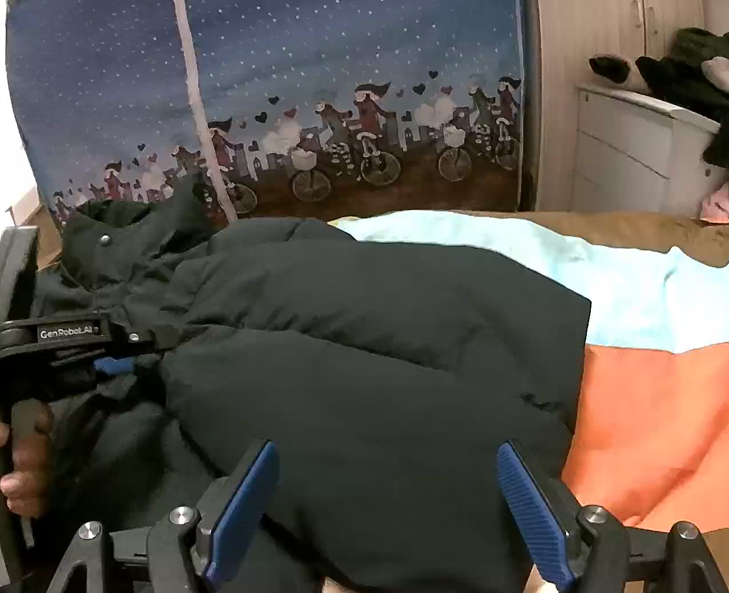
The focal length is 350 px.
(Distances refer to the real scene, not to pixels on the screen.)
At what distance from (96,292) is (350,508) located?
379 millimetres

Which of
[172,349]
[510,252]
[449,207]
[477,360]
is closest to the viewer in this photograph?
[477,360]

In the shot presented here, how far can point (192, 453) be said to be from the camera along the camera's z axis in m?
0.177

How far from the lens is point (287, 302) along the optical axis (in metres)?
0.201

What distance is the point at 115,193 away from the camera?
81.8cm

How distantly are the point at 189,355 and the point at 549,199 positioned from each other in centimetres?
103.1

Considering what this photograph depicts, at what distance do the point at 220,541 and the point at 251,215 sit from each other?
90.0cm

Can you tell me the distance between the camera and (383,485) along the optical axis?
12.3 cm

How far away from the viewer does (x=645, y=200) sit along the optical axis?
54.1 cm

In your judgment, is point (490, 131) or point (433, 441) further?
point (490, 131)

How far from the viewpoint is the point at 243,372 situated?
0.567 ft

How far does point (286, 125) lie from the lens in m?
0.743

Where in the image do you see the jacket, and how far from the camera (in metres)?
(365, 354), 0.169 metres

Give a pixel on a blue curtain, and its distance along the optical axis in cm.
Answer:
(336,97), 71.3 cm

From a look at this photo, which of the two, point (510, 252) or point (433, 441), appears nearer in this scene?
point (433, 441)

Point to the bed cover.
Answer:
[707,411]

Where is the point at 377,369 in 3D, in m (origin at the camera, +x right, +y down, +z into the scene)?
(0.006, 0.034, 0.160)

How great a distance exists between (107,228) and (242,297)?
0.301 metres

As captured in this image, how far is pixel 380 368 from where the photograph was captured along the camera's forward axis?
0.160m

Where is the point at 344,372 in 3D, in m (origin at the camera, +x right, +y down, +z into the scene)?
(-0.009, 0.035, 0.161)
